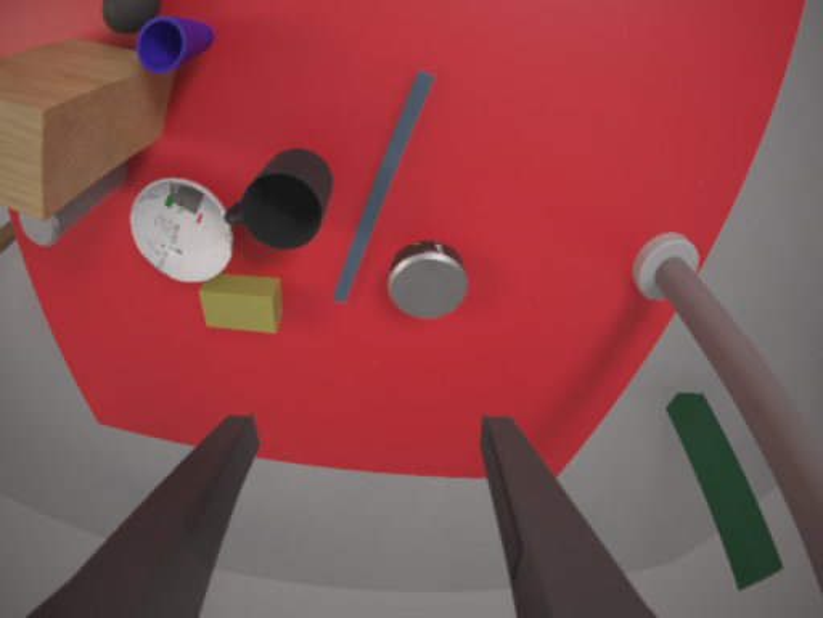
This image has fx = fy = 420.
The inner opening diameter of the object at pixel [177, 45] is 4.0 centimeters.
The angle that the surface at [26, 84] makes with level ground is 90 deg.
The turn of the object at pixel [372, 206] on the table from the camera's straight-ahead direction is 23 deg.
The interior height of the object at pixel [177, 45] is 6.9 centimeters.
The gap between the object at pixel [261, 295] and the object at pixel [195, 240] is 1.3 centimeters.
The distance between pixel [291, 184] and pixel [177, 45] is 17.9 centimeters.
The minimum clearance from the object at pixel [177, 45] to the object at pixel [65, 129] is 0.9 centimeters.
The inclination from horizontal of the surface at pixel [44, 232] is 2 deg.
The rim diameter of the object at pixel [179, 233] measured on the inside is 11.9 centimeters.
